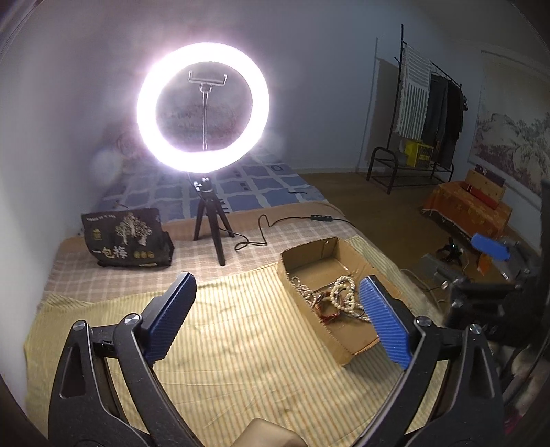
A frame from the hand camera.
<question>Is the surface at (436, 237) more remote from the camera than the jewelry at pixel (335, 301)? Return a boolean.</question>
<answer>True</answer>
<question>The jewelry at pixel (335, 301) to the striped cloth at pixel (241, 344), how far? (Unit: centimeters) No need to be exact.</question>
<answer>19cm.</answer>
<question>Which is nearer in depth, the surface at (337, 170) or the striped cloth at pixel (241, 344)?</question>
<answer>The striped cloth at pixel (241, 344).</answer>
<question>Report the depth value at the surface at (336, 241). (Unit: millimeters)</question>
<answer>501mm.</answer>
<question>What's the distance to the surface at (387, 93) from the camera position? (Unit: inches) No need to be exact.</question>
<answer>71in.</answer>
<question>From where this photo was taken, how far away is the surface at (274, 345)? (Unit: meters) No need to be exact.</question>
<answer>0.32m.</answer>
